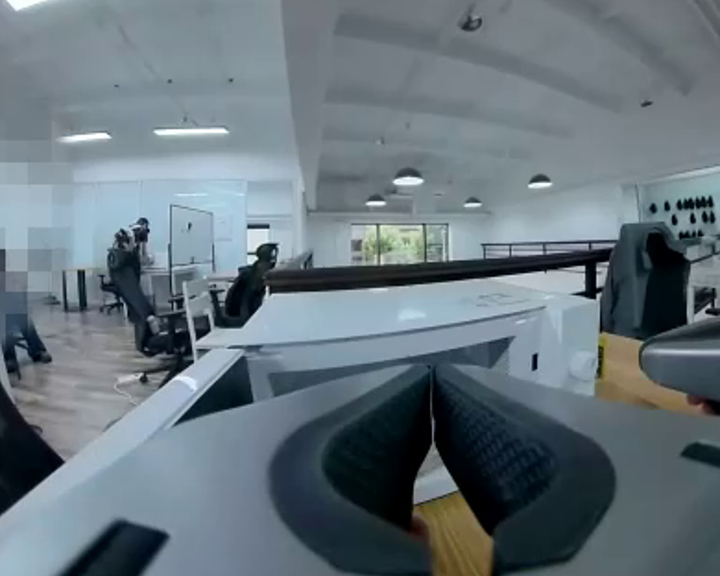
1. Locate the microwave with one point.
x=396, y=324
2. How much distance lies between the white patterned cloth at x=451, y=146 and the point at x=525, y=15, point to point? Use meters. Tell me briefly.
This photo doesn't show any white patterned cloth.
